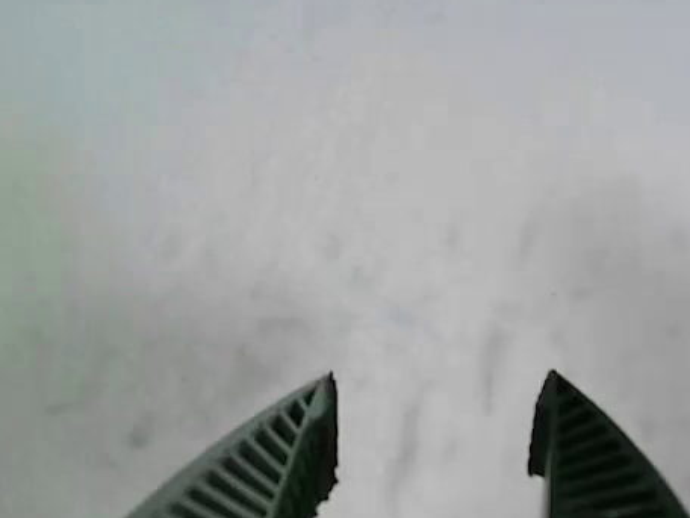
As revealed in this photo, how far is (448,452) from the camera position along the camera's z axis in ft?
0.601

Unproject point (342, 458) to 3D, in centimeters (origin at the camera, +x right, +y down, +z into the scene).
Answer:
(-0.1, 5.2, 18.0)

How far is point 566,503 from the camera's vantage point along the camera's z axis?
0.091 m

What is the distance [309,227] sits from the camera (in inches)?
7.97

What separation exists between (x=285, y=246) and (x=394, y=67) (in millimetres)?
69

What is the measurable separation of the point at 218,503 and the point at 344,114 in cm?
14.6

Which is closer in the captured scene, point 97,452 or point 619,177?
point 97,452

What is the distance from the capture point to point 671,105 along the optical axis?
0.218 metres

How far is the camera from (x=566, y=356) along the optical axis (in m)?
0.192

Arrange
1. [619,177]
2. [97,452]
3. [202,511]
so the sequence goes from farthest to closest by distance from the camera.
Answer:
1. [619,177]
2. [97,452]
3. [202,511]

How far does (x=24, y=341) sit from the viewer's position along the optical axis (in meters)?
0.190

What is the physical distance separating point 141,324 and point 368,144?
85 millimetres

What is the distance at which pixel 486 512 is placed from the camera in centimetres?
17.9

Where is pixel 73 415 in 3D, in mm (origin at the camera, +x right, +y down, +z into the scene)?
(-71, 41, 183)

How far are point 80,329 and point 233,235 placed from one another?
4.9 cm

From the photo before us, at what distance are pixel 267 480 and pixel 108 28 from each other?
17.6 centimetres

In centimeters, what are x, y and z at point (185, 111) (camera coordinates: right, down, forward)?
(-4.9, -4.5, 21.3)

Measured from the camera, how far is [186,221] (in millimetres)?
202

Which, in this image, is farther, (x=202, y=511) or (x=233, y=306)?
(x=233, y=306)

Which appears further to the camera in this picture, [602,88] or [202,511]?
[602,88]

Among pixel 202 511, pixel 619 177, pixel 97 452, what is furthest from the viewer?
pixel 619 177

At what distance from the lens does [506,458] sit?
0.183 metres
